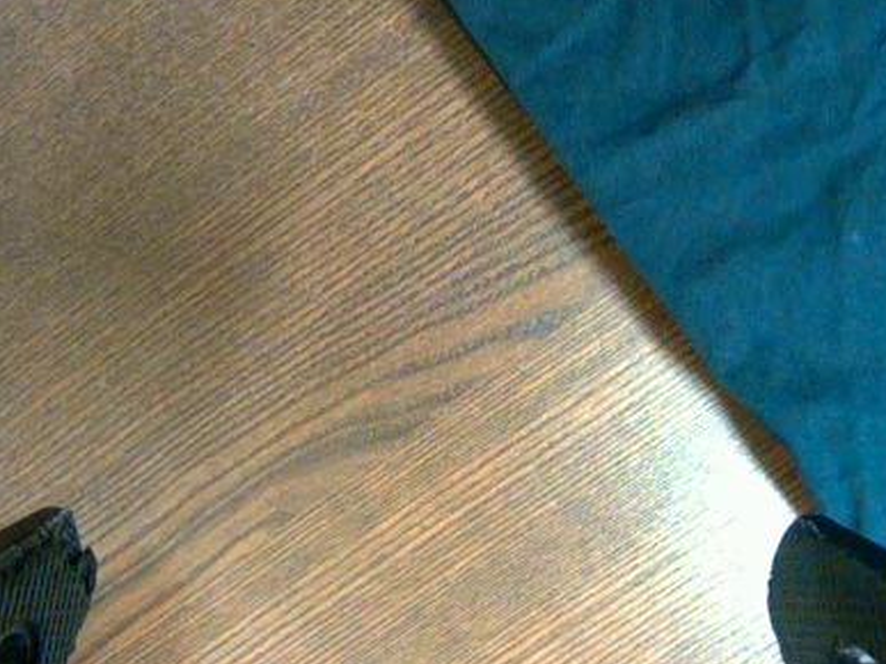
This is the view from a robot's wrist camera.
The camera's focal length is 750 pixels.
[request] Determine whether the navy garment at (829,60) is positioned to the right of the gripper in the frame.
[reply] Yes.
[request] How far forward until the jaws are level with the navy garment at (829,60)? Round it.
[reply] 12 cm.
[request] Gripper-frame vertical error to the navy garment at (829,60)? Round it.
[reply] Up 4 cm.
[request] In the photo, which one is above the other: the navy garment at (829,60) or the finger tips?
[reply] The navy garment at (829,60).
